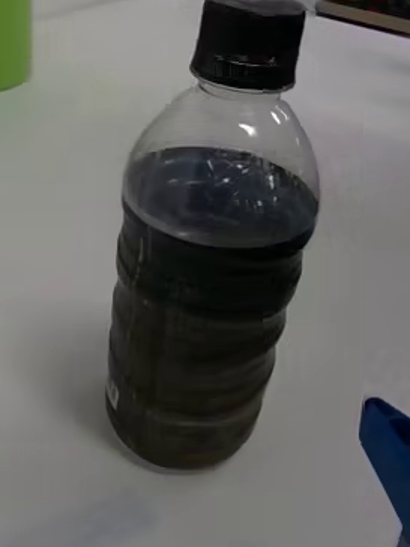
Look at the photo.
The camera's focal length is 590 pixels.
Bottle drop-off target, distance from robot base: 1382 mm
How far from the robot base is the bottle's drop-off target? The bottle's drop-off target is 1382 mm from the robot base.
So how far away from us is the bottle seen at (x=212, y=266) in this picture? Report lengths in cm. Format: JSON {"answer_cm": 18.7}
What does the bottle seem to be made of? Clear plastic
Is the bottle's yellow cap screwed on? The cap is on, but it's black
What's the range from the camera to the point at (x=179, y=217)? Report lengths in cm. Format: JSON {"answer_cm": 18.1}
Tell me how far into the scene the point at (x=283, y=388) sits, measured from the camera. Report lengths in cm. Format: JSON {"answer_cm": 30.0}
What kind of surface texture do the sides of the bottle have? Wavy, with rounded ridges
